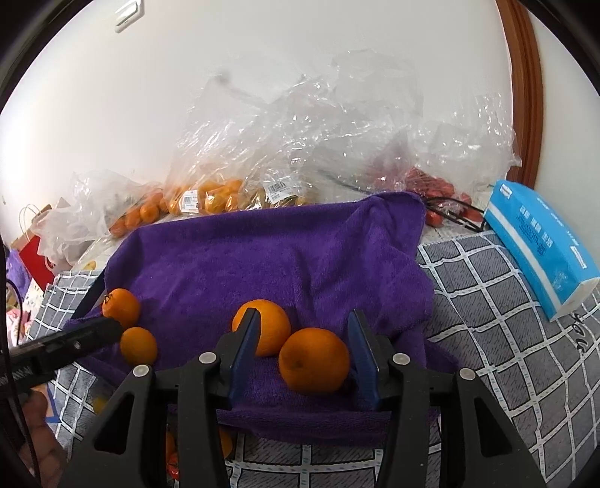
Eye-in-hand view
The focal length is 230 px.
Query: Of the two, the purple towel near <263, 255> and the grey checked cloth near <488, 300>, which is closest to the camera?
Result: the grey checked cloth
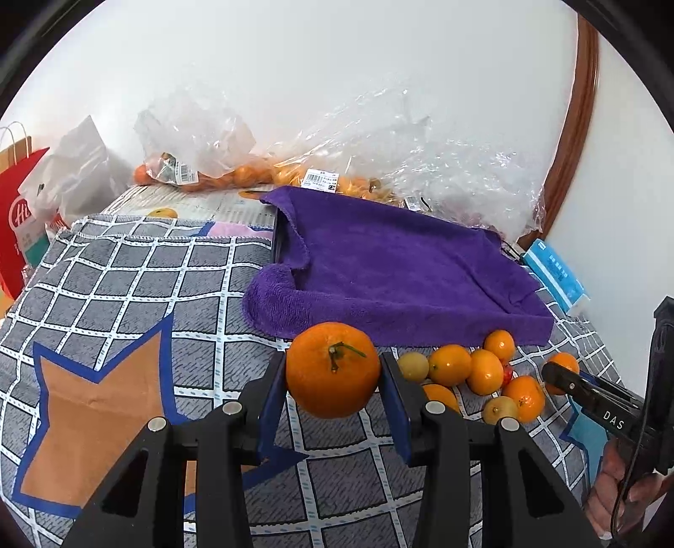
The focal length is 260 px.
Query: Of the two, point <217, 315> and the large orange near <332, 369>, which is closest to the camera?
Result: the large orange near <332, 369>
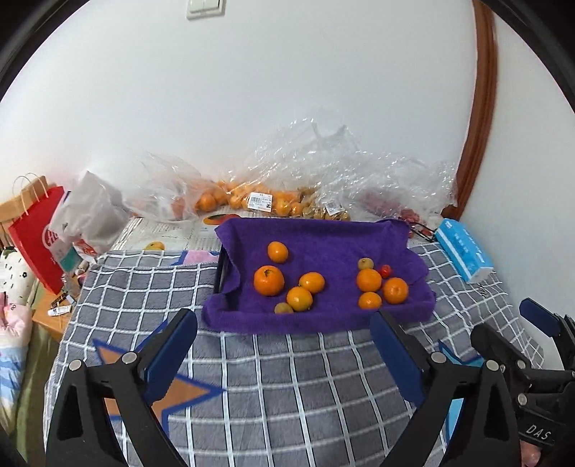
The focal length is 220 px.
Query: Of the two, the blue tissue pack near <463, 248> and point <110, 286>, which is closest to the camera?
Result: point <110, 286>
